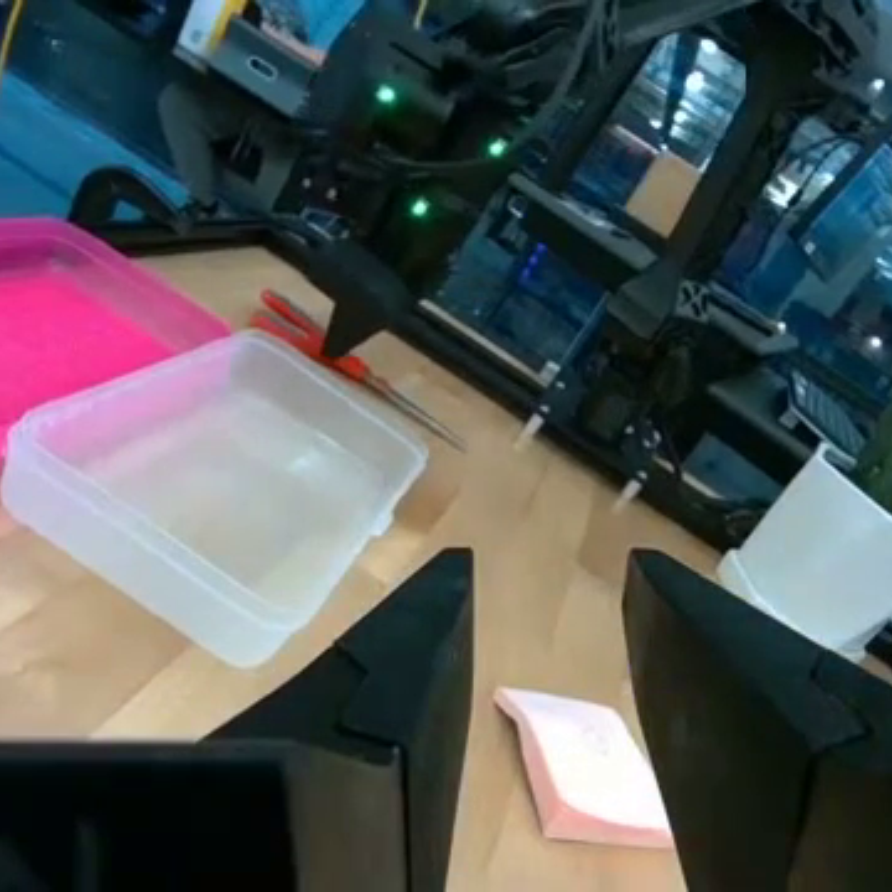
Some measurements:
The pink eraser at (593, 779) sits 28.5 cm from the gripper's fingertips.
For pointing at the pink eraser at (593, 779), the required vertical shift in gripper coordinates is down.
